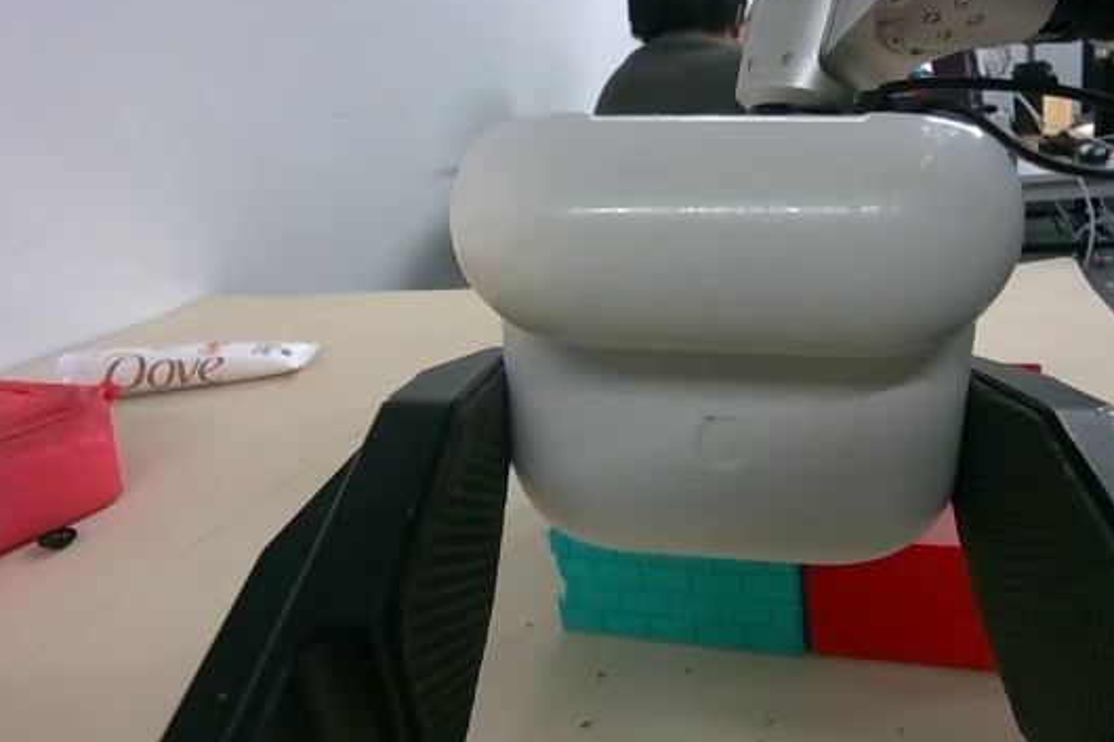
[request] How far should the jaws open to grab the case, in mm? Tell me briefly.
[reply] About 49 millimetres across.
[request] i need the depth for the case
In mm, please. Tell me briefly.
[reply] 79 millimetres or so.
